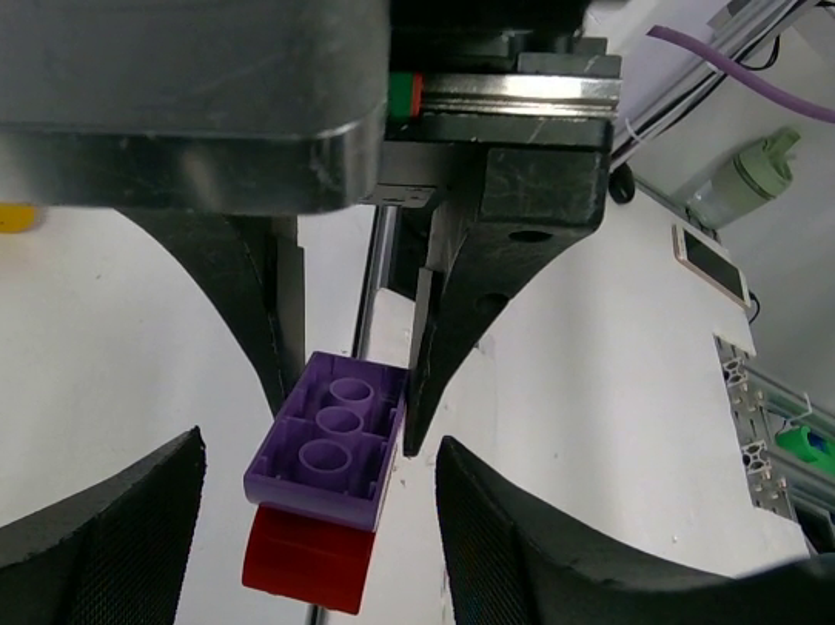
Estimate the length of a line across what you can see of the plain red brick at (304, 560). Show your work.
Actual size: about 2.9 cm
Edges: (248, 546), (365, 575)
Apparent size = sqrt((365 - 248)^2 + (575 - 546)^2) = 121 px
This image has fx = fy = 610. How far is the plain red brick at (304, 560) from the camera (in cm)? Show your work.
Distance = focal length * actual size / apparent size = 610 * 2.9 / 121 = 14.6 cm
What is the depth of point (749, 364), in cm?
80.3
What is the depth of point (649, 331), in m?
0.734
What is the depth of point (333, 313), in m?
0.498
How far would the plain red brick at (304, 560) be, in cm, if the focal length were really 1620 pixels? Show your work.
Distance = focal length * actual size / apparent size = 1620 * 2.9 / 121 = 38.8 cm
